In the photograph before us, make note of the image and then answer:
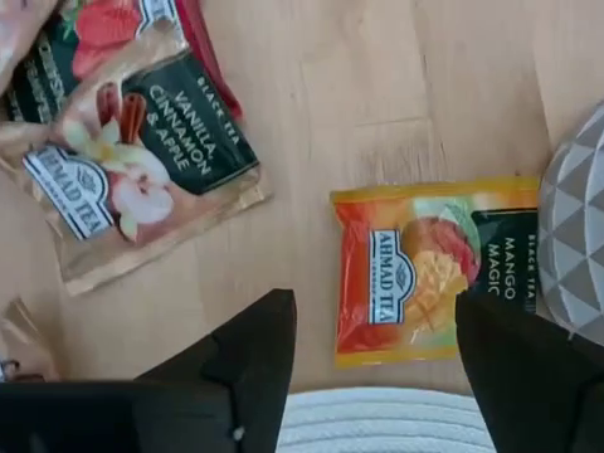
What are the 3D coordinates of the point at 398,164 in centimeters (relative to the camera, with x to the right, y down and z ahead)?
(3.6, -2.3, 15.0)

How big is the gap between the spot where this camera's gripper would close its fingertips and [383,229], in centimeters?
3.8

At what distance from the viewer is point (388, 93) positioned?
15.2 centimetres

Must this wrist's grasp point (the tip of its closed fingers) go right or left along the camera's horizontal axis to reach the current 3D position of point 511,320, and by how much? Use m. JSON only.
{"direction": "right", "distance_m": 0.022}

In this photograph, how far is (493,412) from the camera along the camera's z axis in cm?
8.2

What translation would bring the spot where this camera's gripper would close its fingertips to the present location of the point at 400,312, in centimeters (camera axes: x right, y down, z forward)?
(1.5, 1.1, 3.3)

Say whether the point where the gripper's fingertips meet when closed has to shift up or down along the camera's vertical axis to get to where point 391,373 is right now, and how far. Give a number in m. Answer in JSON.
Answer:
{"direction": "down", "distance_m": 0.034}

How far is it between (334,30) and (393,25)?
23 mm

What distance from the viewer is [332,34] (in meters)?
0.153

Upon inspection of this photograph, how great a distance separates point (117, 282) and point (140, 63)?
7.4cm

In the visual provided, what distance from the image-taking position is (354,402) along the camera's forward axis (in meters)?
0.141

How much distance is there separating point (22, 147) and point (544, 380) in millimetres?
157

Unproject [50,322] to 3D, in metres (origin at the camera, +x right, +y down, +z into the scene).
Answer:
(-0.083, 0.032, 0.142)

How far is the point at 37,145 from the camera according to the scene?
0.447 feet

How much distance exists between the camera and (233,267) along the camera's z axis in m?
0.146

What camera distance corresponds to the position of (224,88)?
0.143m

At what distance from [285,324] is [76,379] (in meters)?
0.092

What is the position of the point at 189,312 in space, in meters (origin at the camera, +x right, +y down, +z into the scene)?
(-0.039, 0.030, 0.144)

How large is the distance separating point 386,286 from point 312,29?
0.099 m

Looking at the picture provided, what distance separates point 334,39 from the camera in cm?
15.3

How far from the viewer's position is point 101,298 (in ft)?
0.470

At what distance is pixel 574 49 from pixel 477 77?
0.145ft
